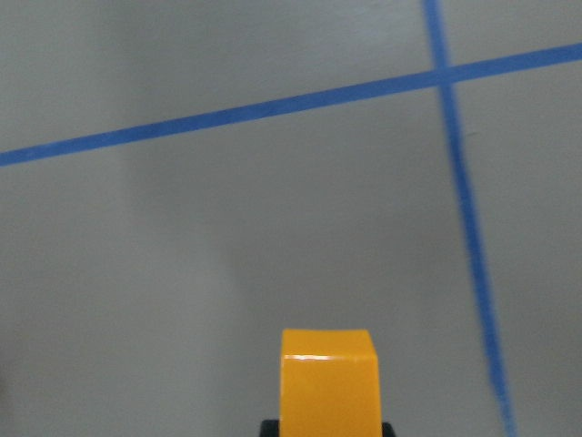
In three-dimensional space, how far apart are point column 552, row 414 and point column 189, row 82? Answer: around 314 mm
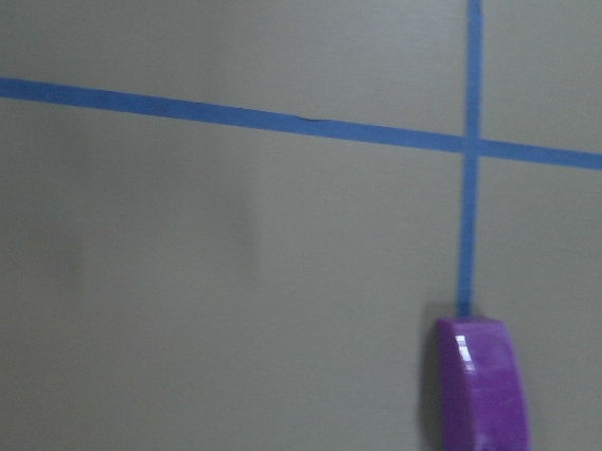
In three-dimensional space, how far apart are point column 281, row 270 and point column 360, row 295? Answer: around 48 mm
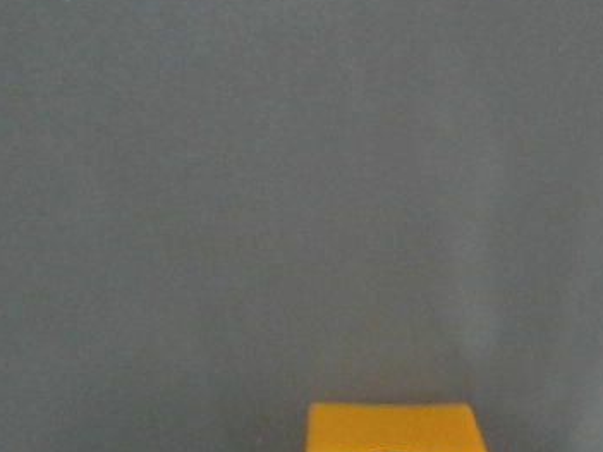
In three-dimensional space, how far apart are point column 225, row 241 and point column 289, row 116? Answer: around 26 mm
